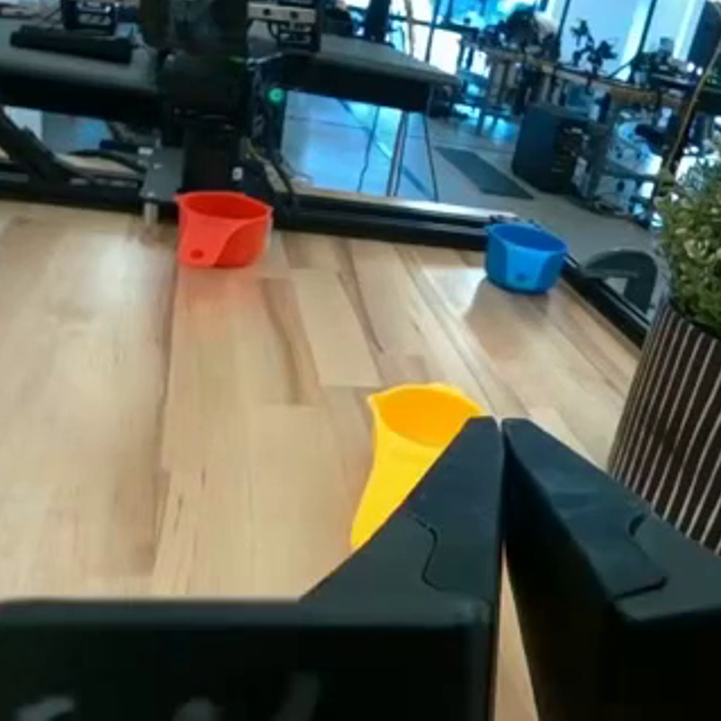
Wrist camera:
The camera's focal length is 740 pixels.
Q1. Measured from the camera, is the yellow cup seen at x=421, y=412 farther or closer than the blue cup seen at x=525, y=247?
A1. closer

Q2. Is the gripper opening of 10 centimeters wide enough to fit around the blue cup seen at x=525, y=247? Reply YES or NO.
A2. YES

Q3. In screen terms, is the yellow cup seen at x=421, y=412 up or down from the blue cup seen at x=525, y=247?
A3. down

